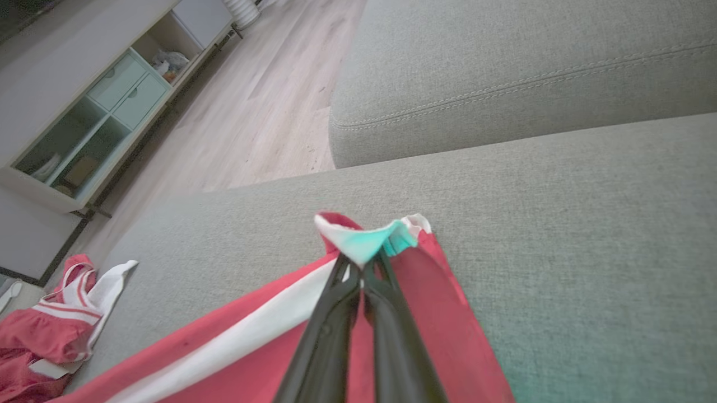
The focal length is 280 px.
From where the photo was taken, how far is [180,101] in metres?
2.281

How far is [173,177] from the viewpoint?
4.872 feet

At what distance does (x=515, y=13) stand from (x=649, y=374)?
0.348 meters

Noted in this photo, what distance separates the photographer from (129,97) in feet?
5.541

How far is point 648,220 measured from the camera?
4.97 inches

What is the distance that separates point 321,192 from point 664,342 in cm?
23.3

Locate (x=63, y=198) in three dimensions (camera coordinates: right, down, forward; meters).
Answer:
(-1.600, -0.142, 1.425)

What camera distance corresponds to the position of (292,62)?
1560 mm

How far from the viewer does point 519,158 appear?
0.184m

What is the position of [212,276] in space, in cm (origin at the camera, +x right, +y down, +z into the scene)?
(-13.5, 4.7, 25.3)

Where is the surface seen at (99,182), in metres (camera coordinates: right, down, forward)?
(-1.496, -0.245, 1.547)

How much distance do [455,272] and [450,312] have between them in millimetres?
30

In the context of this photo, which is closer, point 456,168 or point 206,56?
point 456,168

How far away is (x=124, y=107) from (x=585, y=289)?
2.328 m

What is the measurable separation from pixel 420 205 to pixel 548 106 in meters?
0.194

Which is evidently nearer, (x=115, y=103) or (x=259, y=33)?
(x=115, y=103)

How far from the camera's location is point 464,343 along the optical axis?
0.120 meters

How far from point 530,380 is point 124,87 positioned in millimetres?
2373

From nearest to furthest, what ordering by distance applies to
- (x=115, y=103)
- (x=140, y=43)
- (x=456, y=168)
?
(x=456, y=168), (x=115, y=103), (x=140, y=43)

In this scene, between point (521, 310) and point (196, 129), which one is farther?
point (196, 129)

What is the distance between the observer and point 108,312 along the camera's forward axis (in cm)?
30.5

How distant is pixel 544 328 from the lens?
12.0cm

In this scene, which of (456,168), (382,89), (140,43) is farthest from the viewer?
(140,43)
